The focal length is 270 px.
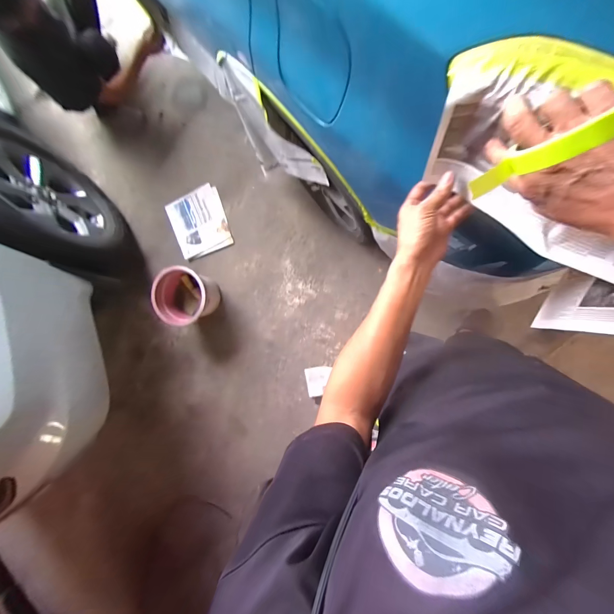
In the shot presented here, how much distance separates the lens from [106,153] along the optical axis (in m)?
1.406

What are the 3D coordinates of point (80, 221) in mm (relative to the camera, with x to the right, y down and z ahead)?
(-997, -376, 1185)

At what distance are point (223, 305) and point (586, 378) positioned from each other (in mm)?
1719

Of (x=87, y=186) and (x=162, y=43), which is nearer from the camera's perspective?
(x=162, y=43)

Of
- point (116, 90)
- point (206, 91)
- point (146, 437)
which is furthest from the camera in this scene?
point (146, 437)

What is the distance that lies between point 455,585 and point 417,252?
12.97 inches

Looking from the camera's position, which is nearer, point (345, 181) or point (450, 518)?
point (450, 518)

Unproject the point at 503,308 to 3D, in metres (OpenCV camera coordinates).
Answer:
(0.781, 0.007, 1.069)

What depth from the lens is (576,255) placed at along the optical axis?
30.4 centimetres

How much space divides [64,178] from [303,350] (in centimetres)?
134.6

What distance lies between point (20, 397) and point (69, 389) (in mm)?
151

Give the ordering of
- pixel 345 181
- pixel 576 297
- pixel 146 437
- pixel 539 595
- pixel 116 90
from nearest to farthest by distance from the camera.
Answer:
pixel 539 595 → pixel 576 297 → pixel 345 181 → pixel 116 90 → pixel 146 437

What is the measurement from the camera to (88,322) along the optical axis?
0.850 metres

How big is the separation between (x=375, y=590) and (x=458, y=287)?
628mm

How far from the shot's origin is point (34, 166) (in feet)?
3.492

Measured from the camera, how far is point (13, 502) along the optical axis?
77.4 cm

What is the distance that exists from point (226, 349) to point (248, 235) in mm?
603

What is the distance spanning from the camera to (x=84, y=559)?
1.386 m

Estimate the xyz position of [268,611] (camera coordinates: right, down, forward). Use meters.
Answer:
(-0.024, 0.188, 0.166)

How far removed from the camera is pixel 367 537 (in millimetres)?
184

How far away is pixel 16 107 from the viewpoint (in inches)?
41.60

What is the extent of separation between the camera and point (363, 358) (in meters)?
0.374

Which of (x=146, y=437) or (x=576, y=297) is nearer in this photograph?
(x=576, y=297)
